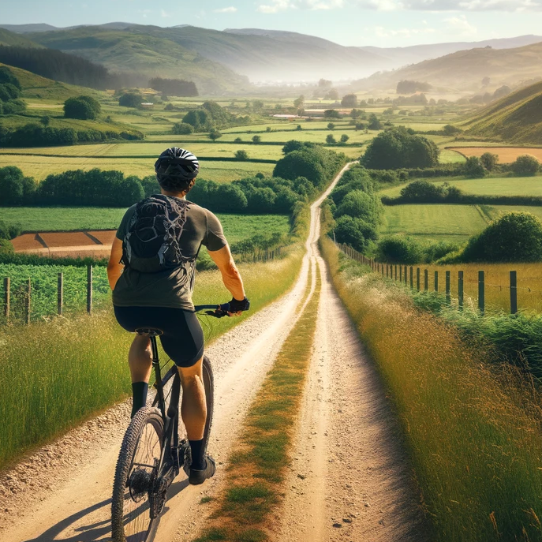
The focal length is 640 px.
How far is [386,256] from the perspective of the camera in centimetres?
7307

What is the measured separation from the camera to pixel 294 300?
29592mm

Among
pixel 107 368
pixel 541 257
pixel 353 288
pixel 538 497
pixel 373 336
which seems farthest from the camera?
pixel 541 257

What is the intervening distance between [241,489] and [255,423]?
87.1 inches

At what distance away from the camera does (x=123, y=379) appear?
9353 millimetres

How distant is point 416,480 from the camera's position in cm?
595

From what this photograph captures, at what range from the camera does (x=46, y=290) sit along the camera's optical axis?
25082mm

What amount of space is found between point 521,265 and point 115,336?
41656 millimetres

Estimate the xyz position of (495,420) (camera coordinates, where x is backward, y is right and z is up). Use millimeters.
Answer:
(-5837, 2062, -1364)

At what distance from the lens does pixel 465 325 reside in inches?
429

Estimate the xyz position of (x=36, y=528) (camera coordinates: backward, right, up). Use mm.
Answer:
(-5263, -1837, -2016)

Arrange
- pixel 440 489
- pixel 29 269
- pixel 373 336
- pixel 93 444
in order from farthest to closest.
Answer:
pixel 29 269 > pixel 373 336 > pixel 93 444 > pixel 440 489

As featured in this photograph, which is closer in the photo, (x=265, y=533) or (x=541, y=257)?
(x=265, y=533)

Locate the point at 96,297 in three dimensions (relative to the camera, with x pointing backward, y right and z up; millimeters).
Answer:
(-22576, -6037, -883)

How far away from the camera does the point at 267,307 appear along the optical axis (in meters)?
25.6

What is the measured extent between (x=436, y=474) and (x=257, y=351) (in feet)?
28.0

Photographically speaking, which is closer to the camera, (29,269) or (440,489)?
(440,489)

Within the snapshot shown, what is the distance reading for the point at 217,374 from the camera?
1123 cm

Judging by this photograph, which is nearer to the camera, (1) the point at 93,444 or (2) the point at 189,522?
(2) the point at 189,522

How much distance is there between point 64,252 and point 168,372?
58.2 metres

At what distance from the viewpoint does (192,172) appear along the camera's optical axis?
16.1 feet

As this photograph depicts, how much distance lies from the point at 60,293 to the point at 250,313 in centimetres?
881

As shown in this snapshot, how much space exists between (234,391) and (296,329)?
8.41 metres
